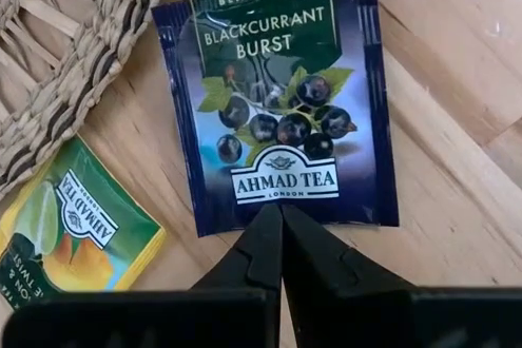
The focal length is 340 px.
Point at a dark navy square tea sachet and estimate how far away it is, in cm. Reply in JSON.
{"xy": [272, 41], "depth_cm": 10.0}
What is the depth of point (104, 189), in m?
0.129
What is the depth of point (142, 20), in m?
0.119
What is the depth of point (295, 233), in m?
0.082
